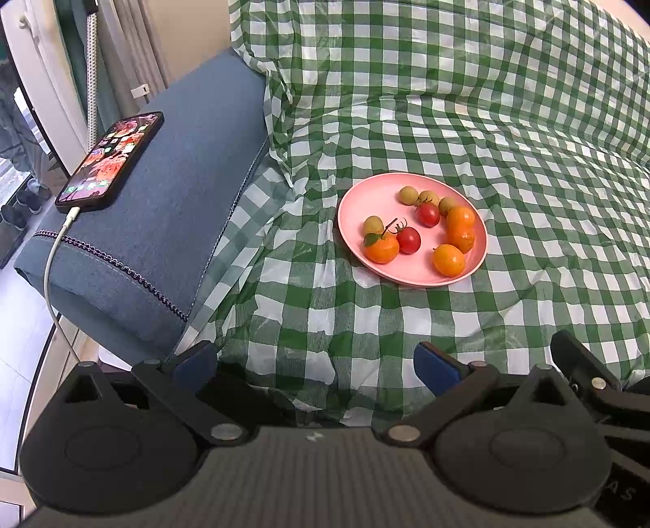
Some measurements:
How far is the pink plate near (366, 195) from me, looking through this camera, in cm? approximately 41.2 cm
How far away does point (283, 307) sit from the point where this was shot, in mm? approximately 319 mm
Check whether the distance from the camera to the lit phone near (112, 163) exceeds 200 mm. yep
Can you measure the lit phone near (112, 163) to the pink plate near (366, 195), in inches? approximately 12.8 in
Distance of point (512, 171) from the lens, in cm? approximately 45.2 cm
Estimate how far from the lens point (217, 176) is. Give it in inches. approximately 13.3 in
